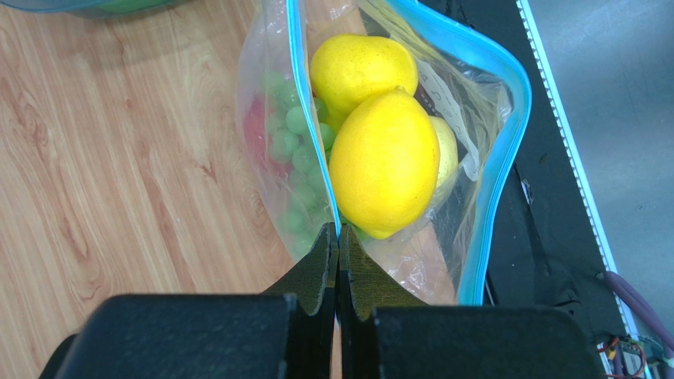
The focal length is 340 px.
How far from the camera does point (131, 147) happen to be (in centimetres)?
35.7

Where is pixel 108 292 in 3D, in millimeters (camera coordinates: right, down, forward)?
(-247, 106, 359)

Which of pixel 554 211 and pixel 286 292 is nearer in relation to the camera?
pixel 286 292

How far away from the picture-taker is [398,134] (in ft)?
0.622

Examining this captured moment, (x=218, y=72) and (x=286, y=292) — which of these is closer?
(x=286, y=292)

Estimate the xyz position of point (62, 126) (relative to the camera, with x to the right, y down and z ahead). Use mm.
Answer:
(-295, -70, 356)

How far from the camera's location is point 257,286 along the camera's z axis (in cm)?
35.9

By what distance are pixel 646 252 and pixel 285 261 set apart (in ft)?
1.253

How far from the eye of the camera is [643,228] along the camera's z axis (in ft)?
1.171

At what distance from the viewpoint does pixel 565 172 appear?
35.5cm

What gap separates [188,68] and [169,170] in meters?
0.109

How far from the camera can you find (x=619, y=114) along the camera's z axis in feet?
1.165

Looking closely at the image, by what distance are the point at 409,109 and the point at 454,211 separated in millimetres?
191

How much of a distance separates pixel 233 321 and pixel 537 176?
0.388m

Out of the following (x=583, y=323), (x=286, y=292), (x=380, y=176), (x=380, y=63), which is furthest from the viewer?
(x=583, y=323)

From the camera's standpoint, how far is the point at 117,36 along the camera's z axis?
1.166 ft

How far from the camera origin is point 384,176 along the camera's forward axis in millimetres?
188
